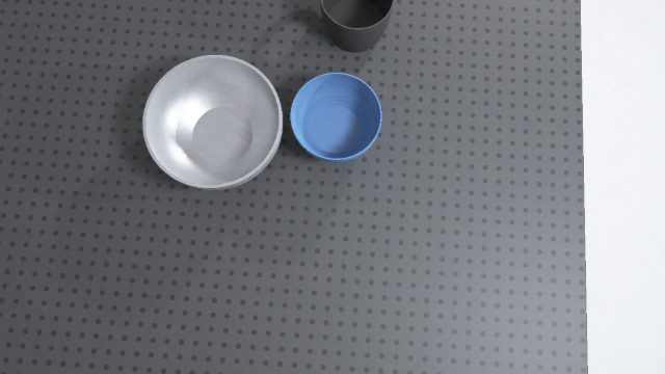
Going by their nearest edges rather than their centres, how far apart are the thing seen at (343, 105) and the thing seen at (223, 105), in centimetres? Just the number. 0.9
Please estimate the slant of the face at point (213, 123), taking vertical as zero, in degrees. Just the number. 90
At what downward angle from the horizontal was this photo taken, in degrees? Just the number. 78
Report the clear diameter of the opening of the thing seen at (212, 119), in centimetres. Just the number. 14.6
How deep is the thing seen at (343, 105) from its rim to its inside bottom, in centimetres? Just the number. 5.2
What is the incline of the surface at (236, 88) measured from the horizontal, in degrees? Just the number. 43
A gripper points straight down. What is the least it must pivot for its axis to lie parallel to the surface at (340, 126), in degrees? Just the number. 90
